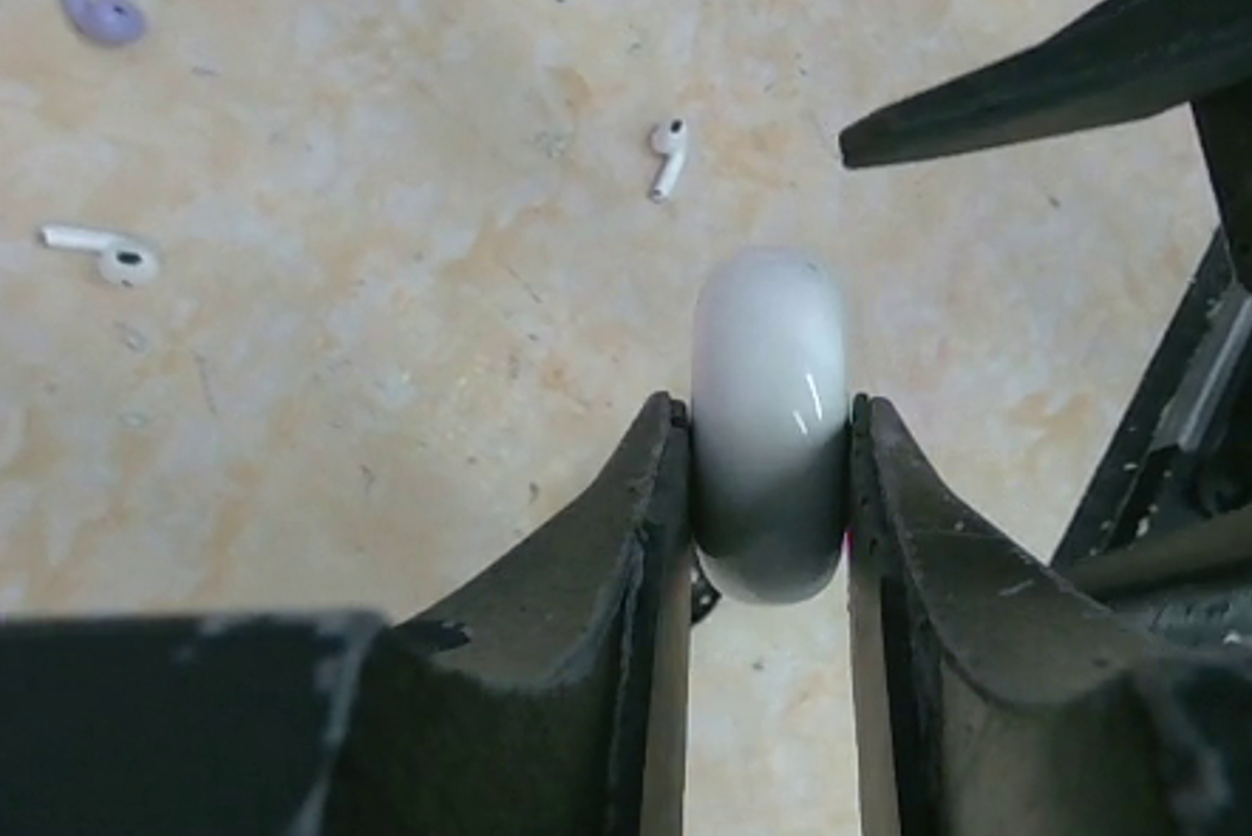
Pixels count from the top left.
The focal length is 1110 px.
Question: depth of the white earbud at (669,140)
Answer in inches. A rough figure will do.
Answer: 17 in

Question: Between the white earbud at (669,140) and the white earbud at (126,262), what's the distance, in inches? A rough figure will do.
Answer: 7 in

